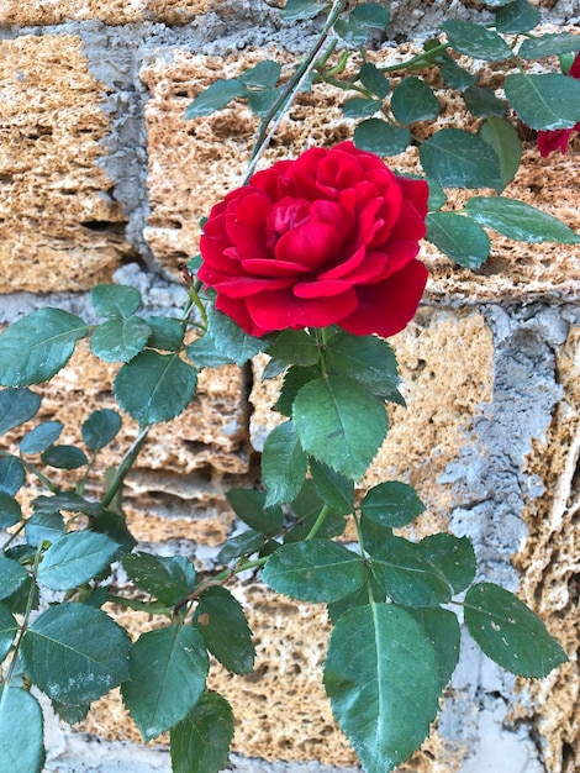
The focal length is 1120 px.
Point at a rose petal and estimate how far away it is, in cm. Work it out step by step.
Location: (298, 310)
Edges: (249, 313), (356, 306)
Size in the image = √((356 − 249)² + (313 − 306)²) = 107 px
Real size ≈ 3.7 cm
Distance from the camera = focal length × real size / size in the image = 1120 × 3.7 / 107 = 38.7 cm
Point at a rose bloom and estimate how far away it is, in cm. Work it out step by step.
Location: (319, 246)
Edges: (203, 263), (425, 229)
Size in the image = √((425 − 203)² + (263 − 229)²) = 225 px
Real size ≈ 8.1 cm
Distance from the camera = focal length × real size / size in the image = 1120 × 8.1 / 225 = 40.3 cm
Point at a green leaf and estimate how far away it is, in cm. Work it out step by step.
Location: (164, 678)
Edges: (143, 739), (184, 625)
Size in the image = √((184 − 143)² + (739 − 625)²) = 121 px
Real size ≈ 5.0 cm
Distance from the camera = focal length × real size / size in the image = 1120 × 5.0 / 121 = 46.3 cm
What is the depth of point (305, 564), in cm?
45.4
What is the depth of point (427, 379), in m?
0.58
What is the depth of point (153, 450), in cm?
62.7
